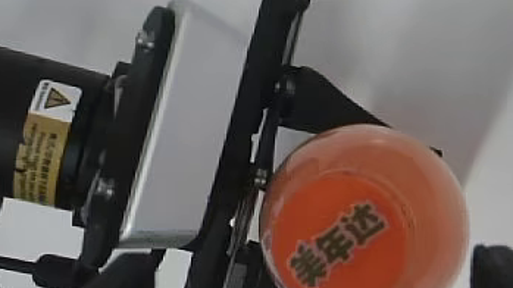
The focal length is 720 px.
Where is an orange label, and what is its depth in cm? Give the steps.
Position in the image: (337, 250)
Endpoints: (278, 210), (401, 277)
Apparent size = √((401 − 278)² + (277 − 210)²) = 140 px
Physical size ≈ 3.0 cm
Depth = focal length × physical size ÷ apparent size = 720 × 3.0 ÷ 140 = 15.4 cm
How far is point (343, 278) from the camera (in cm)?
15.0
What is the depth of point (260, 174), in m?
0.27
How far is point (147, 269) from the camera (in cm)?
11.2
